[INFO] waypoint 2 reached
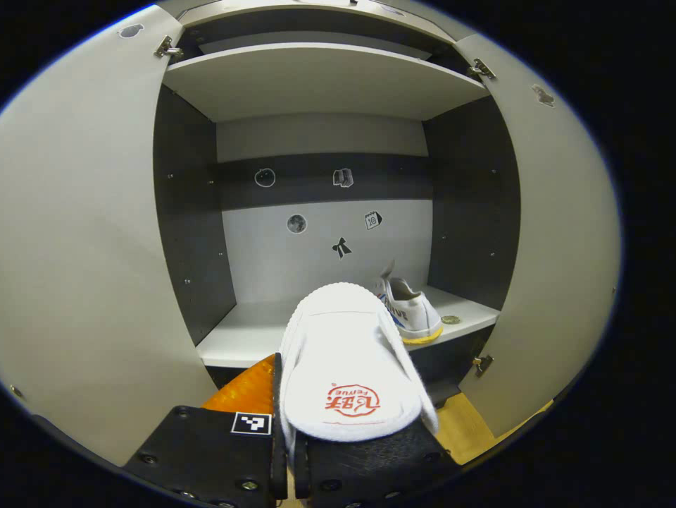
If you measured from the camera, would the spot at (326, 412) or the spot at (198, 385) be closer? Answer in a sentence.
The spot at (326, 412) and the spot at (198, 385) differ in depth, and the closer of them is the spot at (326, 412).
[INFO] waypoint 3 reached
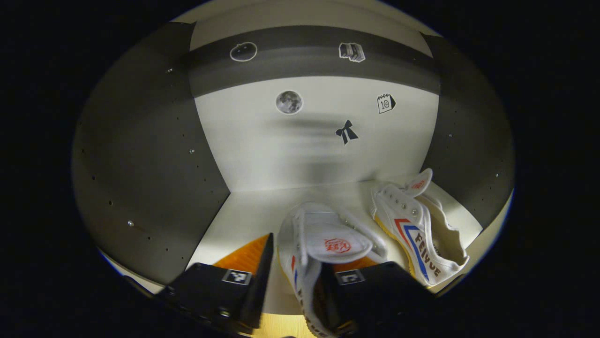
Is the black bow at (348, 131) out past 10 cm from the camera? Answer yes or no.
Yes.
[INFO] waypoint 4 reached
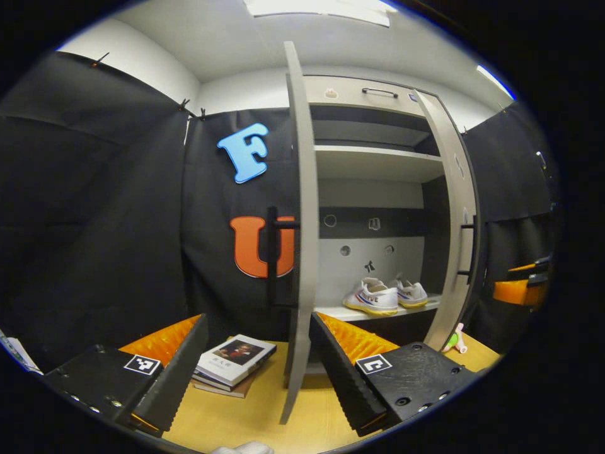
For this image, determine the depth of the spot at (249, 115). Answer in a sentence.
The estimated depth of the spot at (249, 115) from the camera is 102.9 cm.
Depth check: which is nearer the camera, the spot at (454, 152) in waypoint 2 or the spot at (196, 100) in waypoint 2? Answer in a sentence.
Between the spot at (196, 100) in waypoint 2 and the spot at (454, 152) in waypoint 2, the nearer to the camera turns out to be the spot at (196, 100) in waypoint 2.
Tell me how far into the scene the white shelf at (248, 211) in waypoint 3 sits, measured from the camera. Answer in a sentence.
The distance between the lens and the white shelf at (248, 211) in waypoint 3 is 26.1 cm.
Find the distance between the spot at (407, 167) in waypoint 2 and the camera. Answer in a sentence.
The distance between the camera and the spot at (407, 167) in waypoint 2 comes out to 51.1 cm.
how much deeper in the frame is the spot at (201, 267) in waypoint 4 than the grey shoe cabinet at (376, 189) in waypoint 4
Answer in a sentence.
Along the depth axis, the spot at (201, 267) in waypoint 4 lies beyond the grey shoe cabinet at (376, 189) in waypoint 4 by 19.5 cm.
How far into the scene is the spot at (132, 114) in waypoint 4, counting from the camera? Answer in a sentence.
The distance between the camera and the spot at (132, 114) in waypoint 4 comes out to 52.1 cm.
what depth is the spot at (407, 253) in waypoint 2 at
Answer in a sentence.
The camera is separated from the spot at (407, 253) in waypoint 2 by 57.3 cm.
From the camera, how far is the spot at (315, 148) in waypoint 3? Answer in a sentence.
The estimated depth of the spot at (315, 148) in waypoint 3 from the camera is 27.9 cm.
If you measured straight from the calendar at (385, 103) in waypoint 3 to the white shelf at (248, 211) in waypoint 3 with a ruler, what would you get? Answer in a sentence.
The real-world distance between the calendar at (385, 103) in waypoint 3 and the white shelf at (248, 211) in waypoint 3 is approximately 34.7 cm.
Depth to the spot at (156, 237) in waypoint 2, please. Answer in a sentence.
The estimated depth of the spot at (156, 237) in waypoint 2 from the camera is 17.0 cm.
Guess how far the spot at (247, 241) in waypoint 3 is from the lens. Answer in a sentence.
The distance between the camera and the spot at (247, 241) in waypoint 3 comes out to 18.9 cm.
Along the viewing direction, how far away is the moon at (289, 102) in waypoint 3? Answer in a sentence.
The depth at the moon at (289, 102) in waypoint 3 is 21.9 cm.
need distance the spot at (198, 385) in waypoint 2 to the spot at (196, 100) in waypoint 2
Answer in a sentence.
The 3D distance between the spot at (198, 385) in waypoint 2 and the spot at (196, 100) in waypoint 2 comes to 51.5 cm.
